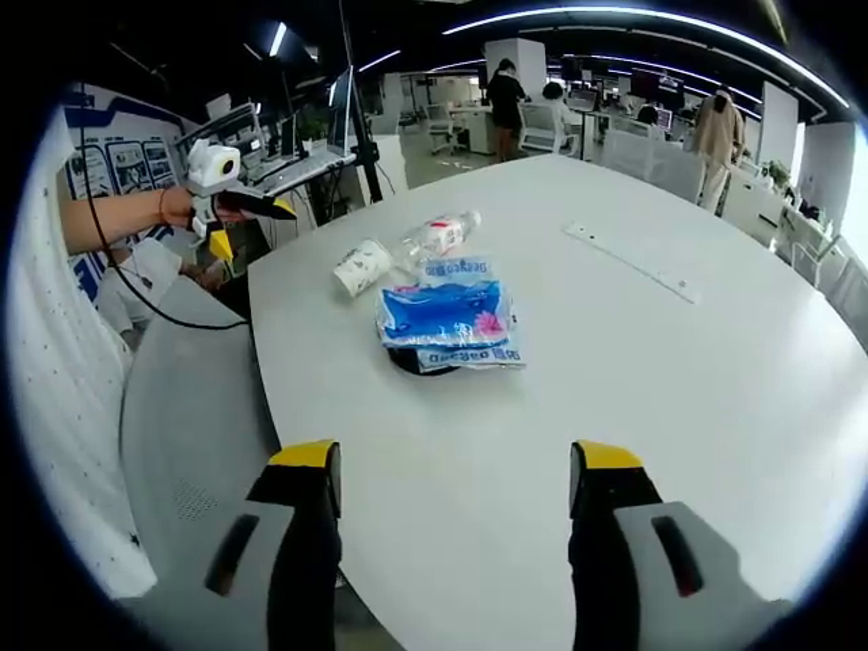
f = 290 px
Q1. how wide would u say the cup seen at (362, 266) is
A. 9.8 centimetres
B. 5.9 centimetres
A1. B

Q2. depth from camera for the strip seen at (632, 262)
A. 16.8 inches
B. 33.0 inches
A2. A

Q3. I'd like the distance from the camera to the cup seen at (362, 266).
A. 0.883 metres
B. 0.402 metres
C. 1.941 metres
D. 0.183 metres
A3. B

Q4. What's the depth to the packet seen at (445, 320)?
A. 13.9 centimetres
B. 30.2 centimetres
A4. B

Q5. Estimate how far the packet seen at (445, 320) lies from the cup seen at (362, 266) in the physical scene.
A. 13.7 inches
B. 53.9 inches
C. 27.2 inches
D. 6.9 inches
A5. D

